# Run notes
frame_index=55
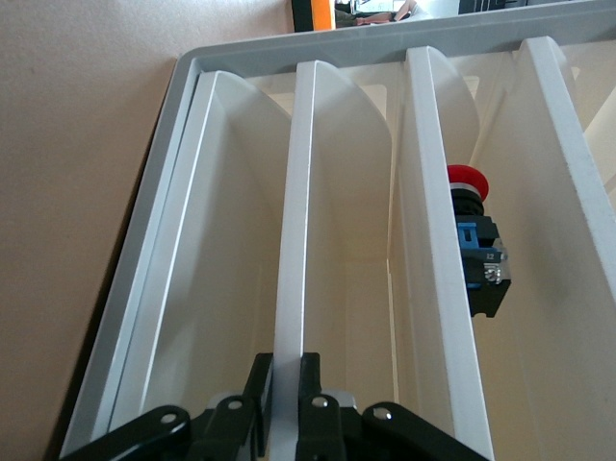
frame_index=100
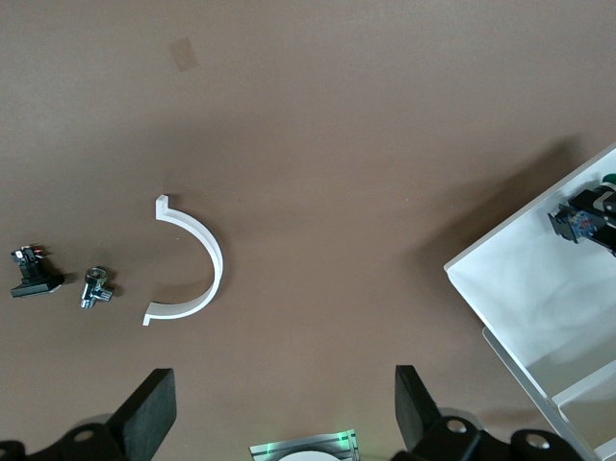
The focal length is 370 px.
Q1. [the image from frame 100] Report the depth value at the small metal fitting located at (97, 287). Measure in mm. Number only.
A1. 501

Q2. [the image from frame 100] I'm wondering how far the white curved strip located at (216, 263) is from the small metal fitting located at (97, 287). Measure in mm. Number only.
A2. 168

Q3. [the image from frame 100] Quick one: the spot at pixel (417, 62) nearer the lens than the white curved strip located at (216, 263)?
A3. Yes.

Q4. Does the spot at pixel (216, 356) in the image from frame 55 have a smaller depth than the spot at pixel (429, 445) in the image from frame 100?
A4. No.

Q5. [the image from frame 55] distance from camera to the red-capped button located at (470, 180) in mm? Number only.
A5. 201

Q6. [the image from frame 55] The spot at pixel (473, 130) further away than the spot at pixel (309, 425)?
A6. Yes.

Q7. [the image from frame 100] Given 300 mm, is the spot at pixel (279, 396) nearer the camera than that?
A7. No.

